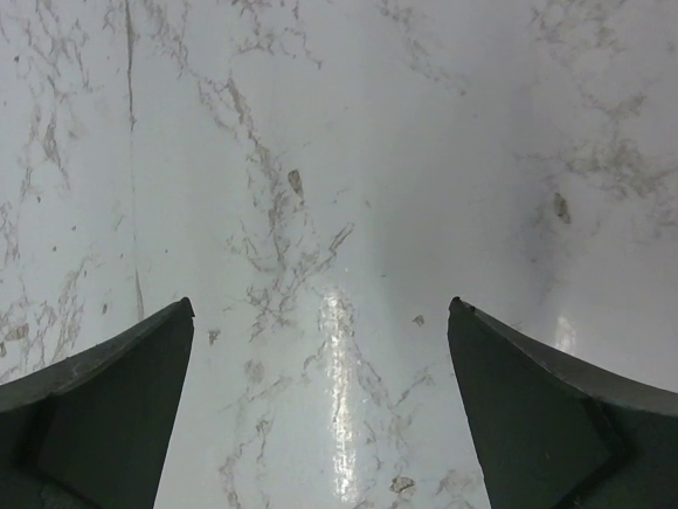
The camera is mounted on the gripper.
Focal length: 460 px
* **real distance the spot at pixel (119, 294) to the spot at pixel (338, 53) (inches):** 7.7
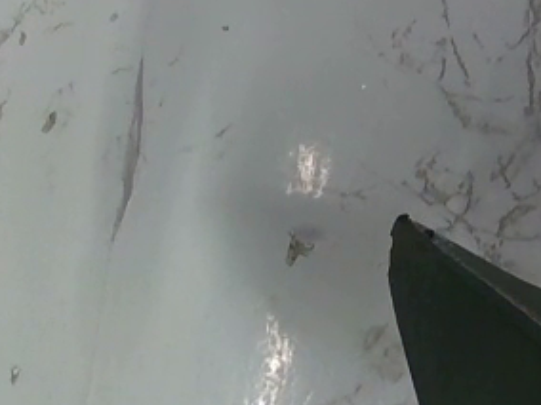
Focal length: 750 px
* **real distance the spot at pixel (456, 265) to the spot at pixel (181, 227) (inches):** 3.7
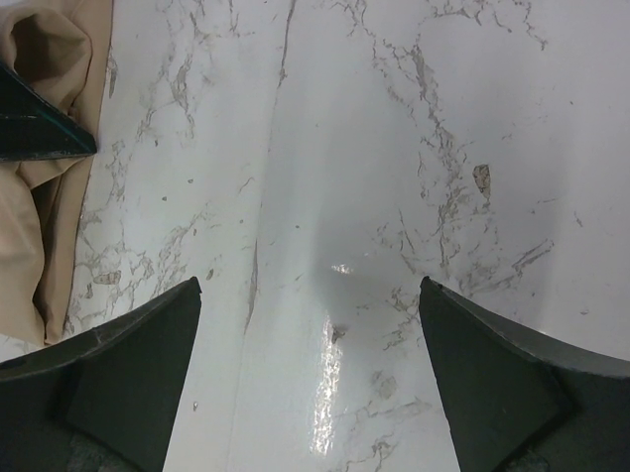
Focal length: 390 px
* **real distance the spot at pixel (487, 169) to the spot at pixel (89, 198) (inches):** 10.1
